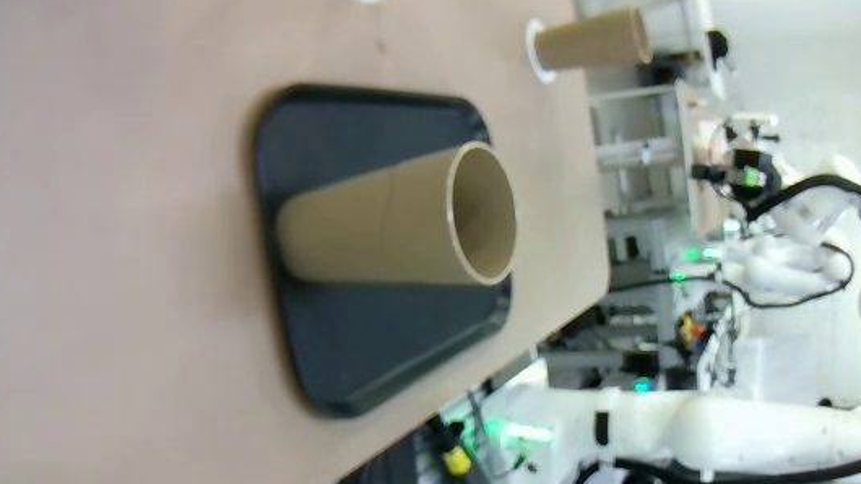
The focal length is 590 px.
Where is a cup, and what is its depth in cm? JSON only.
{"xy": [426, 220], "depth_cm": 32.4}
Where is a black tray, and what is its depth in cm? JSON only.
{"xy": [364, 341], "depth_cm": 48.6}
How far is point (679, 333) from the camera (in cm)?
224.8
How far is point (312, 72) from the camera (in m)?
0.433
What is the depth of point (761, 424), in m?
0.767
